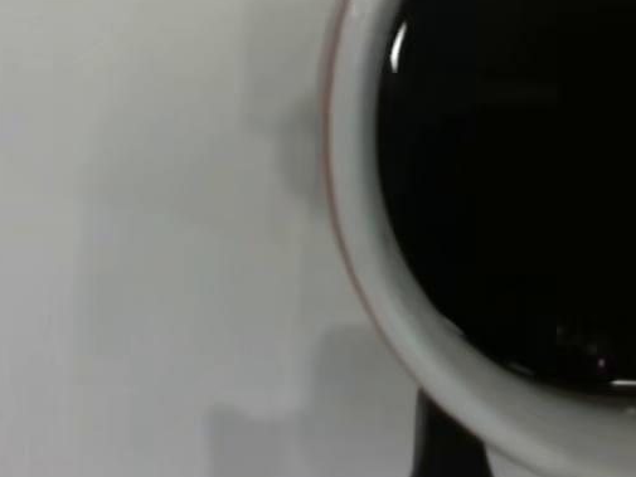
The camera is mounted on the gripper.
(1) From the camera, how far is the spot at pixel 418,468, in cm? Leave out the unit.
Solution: 9.9
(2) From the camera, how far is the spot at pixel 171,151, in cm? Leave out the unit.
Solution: 18.5
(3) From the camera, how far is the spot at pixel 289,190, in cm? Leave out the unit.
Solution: 18.2
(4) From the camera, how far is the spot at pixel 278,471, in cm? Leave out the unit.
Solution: 19.2
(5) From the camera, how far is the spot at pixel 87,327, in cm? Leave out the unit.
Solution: 19.5
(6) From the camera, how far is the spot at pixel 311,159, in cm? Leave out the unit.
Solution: 18.1
